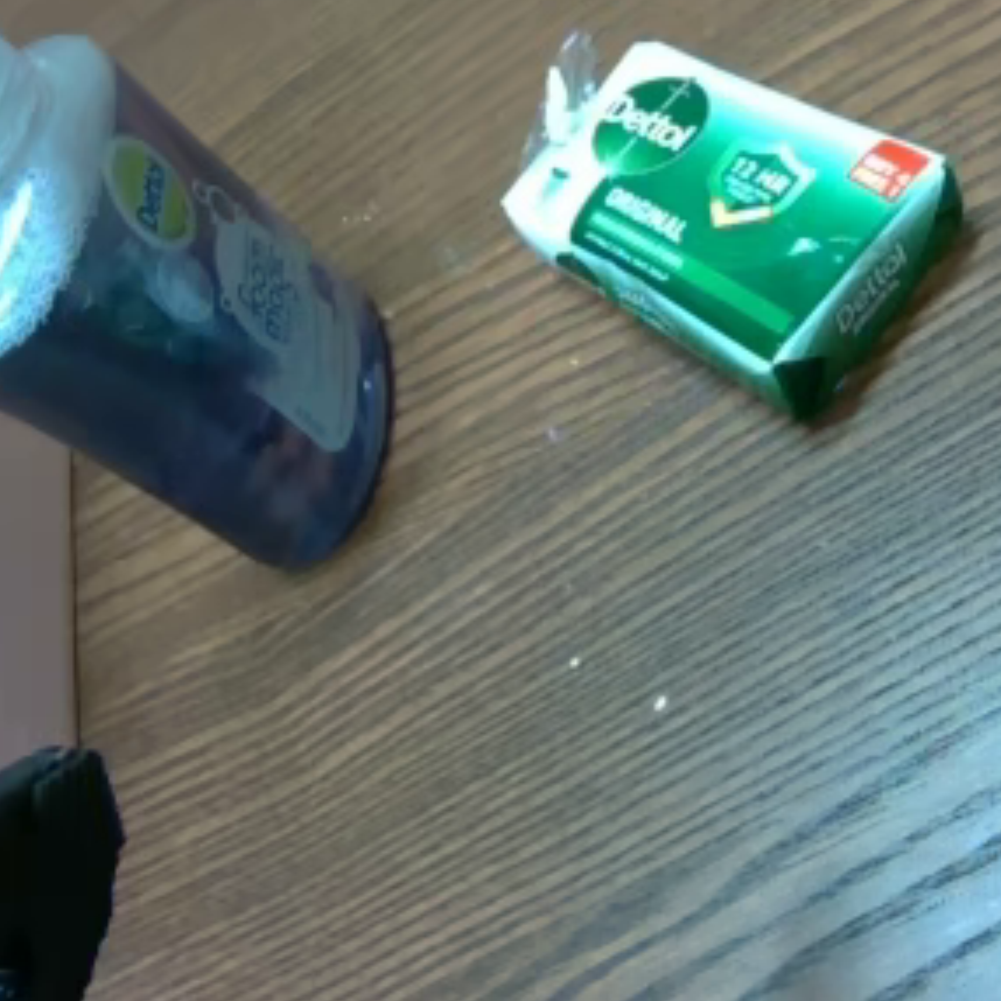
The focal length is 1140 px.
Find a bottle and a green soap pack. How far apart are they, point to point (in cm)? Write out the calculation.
Bottle: pixel (99, 295), depth ≈ 20.3 cm
Green soap pack: pixel (754, 218), depth ≈ 22.1 cm
Gap in the image plane ≈ 12.0 cm
Depth gap = 22.1 − 20.3 = 1.8 cm
Distance = √(gap in the image plane² + depth gap²) = √(12.0² + 1.8²) = 12.1 cm
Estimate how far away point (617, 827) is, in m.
0.204
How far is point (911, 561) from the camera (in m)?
0.205
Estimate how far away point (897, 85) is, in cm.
26.1
